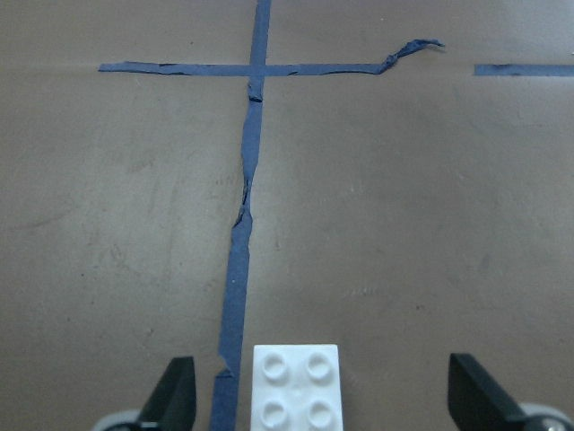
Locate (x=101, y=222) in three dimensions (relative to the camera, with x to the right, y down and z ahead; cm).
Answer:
(-9.4, 0.3, 21.0)

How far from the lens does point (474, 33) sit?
0.28m

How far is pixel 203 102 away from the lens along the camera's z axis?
251mm

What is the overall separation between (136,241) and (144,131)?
2.81 inches

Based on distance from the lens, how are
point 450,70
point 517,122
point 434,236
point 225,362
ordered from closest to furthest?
point 225,362, point 434,236, point 517,122, point 450,70

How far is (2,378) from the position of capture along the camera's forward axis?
0.17 meters

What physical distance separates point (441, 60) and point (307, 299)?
0.18 meters

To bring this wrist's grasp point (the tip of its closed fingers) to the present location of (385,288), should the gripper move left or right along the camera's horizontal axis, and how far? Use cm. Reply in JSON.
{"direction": "right", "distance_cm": 3.2}

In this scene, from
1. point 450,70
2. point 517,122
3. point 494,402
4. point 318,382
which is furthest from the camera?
point 450,70

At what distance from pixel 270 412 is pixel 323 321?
49mm

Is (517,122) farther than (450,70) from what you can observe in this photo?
No

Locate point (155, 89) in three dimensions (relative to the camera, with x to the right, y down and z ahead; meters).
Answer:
(-0.082, -0.078, 0.258)

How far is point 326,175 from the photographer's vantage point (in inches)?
8.73

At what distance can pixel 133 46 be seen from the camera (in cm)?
27.9

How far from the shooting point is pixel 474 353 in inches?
6.85

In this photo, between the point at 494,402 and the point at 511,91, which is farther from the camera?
the point at 511,91

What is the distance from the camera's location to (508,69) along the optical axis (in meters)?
0.26

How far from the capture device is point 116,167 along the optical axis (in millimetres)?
228

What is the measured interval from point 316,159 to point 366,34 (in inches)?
4.35

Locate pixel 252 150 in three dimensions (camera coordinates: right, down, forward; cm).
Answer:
(-2.0, -3.6, 23.2)

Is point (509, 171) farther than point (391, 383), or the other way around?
point (509, 171)

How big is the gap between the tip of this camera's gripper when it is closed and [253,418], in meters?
0.03

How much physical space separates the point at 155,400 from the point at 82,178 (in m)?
0.15

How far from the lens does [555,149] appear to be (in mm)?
227

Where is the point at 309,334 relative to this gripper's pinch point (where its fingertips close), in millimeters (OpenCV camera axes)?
(-3, -6, 20)

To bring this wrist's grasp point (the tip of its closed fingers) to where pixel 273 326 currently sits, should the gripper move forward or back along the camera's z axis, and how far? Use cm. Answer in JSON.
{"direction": "forward", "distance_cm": 2.2}

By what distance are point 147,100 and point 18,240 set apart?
0.349ft
